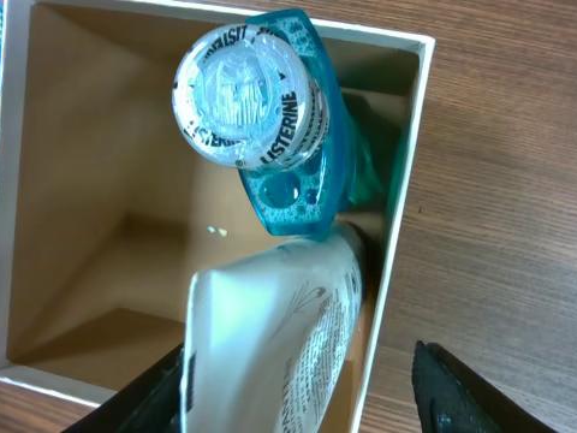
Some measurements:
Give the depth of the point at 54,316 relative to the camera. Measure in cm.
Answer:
Close to 24.1 cm.
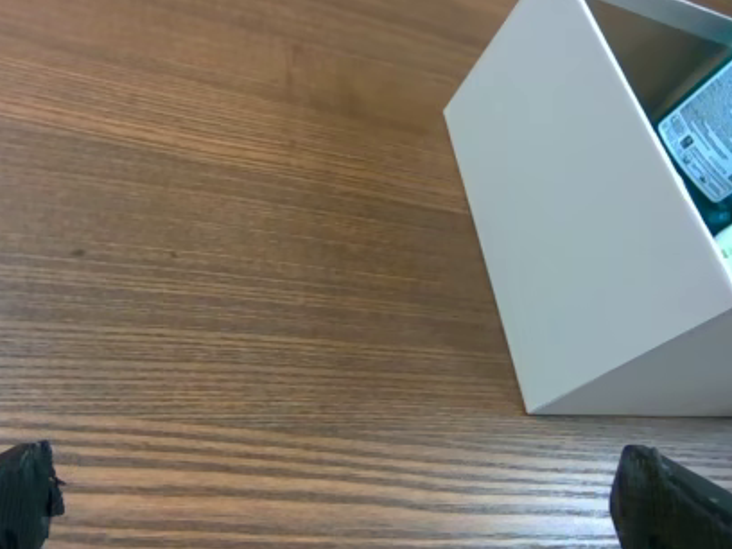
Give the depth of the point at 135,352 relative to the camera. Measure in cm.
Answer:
Close to 19.7 cm.
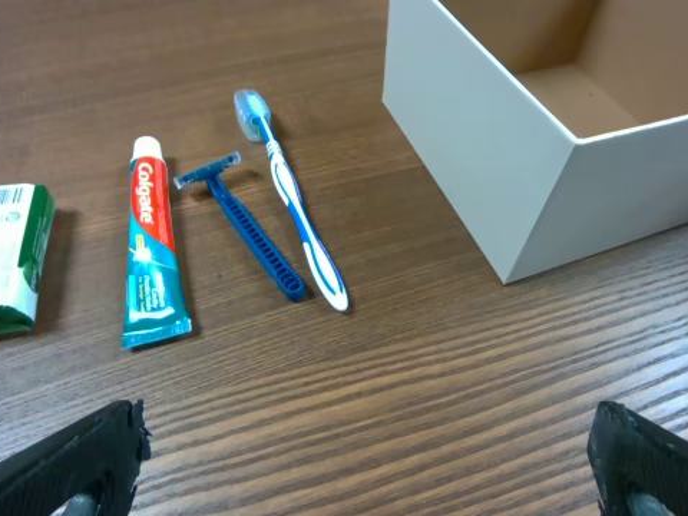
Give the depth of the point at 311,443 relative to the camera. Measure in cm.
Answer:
Close to 21.0 cm.
